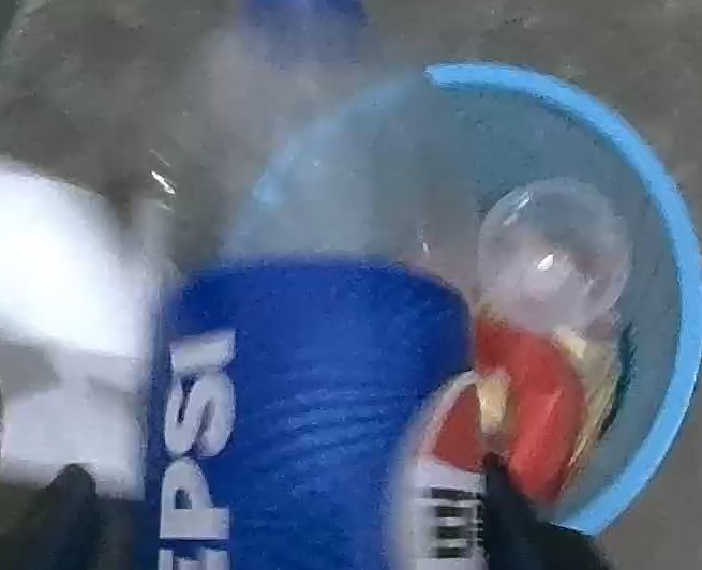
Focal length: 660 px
Which is the more distant of pixel (646, 495) and pixel (308, 200)? Farther: pixel (646, 495)
Am I right that pixel (364, 270) is closer to the camera than pixel (605, 408), or not? (yes/no) Yes.
farther from camera: pixel (539, 208) than pixel (551, 85)? (yes/no) Yes.
From where this photo was taken, how far away is pixel (623, 239)? 315 mm or so.
distance from pixel (364, 270) to pixel (646, 495)? Straight line: 431 mm.
